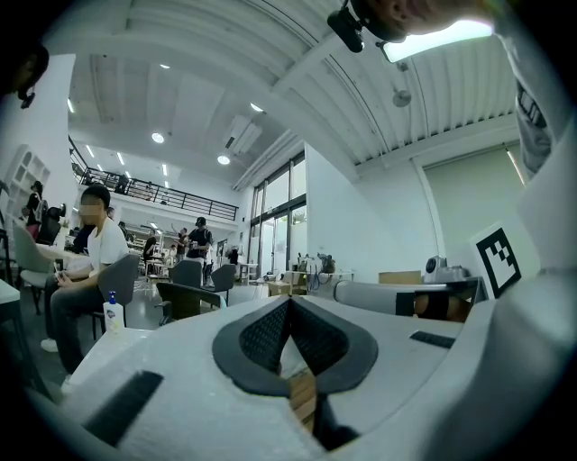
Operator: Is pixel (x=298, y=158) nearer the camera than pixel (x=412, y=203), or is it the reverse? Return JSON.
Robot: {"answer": "pixel (x=412, y=203)"}
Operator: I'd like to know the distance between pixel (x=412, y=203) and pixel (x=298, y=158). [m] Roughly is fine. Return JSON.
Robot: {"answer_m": 3.7}
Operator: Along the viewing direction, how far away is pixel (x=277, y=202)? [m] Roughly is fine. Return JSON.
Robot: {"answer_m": 4.7}
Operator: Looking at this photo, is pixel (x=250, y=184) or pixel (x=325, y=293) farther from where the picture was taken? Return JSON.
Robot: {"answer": "pixel (x=250, y=184)"}
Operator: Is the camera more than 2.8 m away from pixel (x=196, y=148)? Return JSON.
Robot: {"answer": true}
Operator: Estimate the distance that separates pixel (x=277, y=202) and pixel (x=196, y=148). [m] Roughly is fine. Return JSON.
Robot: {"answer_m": 4.3}
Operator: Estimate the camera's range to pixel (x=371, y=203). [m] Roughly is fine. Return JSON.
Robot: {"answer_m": 2.0}
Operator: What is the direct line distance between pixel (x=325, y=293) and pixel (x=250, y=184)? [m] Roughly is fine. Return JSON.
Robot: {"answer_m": 5.6}
